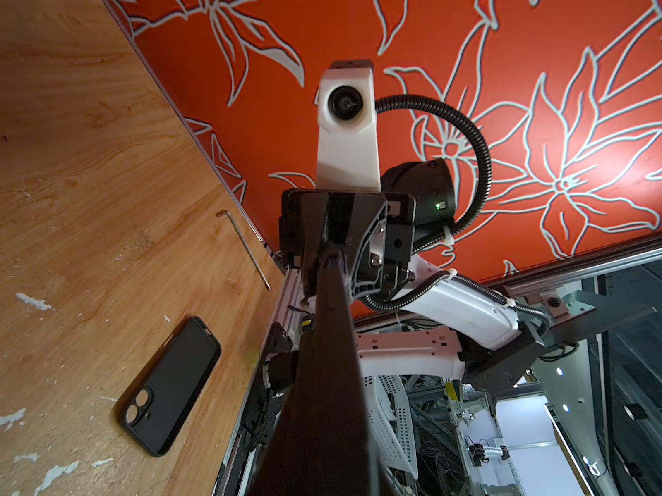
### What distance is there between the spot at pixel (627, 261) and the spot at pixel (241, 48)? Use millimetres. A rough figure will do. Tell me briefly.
Close to 933 mm.

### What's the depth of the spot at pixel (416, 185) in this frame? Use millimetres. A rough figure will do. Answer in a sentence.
It's 271 mm away.

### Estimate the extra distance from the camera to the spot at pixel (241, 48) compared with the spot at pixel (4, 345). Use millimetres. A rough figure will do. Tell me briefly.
298 mm, approximately.

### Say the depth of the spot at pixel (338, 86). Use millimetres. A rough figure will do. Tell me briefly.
Around 170 mm.

